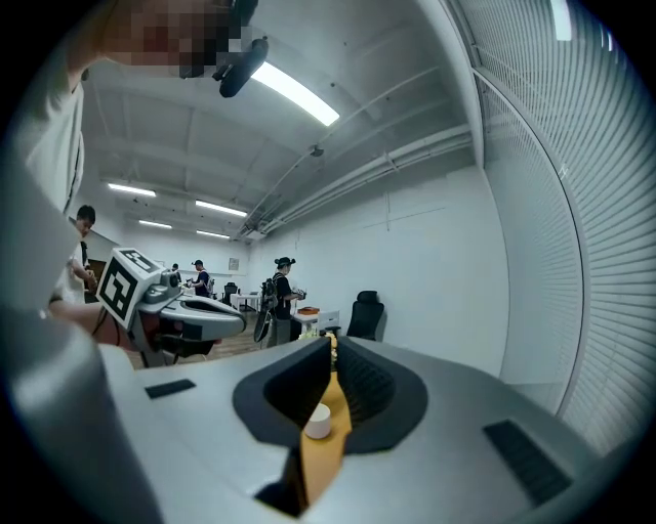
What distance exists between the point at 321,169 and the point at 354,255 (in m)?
1.783

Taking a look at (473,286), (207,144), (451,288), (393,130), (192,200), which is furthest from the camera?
(192,200)

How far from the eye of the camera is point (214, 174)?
300.0 centimetres

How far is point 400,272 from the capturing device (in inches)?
76.87

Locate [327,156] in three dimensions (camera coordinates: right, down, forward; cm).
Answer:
(-7.1, -189.4, 251.1)

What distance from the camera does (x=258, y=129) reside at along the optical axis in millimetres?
2038

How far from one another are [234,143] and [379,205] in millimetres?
2988

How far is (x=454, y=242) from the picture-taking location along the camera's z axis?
147.3 cm

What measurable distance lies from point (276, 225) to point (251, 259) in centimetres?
339.8

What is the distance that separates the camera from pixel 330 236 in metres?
3.065

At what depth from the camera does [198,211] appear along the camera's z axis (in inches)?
172.38

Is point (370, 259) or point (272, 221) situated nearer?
point (370, 259)

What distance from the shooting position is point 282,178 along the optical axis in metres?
2.456

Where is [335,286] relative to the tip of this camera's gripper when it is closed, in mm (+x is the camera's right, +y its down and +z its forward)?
(85, 417, 2685)

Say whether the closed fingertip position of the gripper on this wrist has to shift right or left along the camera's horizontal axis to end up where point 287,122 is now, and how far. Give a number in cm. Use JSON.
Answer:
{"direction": "left", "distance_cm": 70.2}

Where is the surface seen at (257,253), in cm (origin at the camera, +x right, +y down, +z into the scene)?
(-307.8, -29.1, 613.8)

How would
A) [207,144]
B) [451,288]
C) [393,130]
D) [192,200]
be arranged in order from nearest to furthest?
[451,288]
[393,130]
[207,144]
[192,200]

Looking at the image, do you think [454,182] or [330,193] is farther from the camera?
[330,193]

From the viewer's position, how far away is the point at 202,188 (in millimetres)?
3419

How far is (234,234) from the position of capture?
17.701ft

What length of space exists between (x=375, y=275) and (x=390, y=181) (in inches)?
59.49

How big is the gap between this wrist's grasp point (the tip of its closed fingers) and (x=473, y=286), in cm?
187.9

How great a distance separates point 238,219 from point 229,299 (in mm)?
3067

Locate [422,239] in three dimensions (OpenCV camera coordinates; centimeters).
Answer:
(114.1, -25.4, 177.3)

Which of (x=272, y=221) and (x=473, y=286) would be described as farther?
(x=272, y=221)

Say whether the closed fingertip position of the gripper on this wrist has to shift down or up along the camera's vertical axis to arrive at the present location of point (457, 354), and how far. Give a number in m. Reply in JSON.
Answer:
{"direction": "down", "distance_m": 0.967}

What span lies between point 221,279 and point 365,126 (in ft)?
22.090
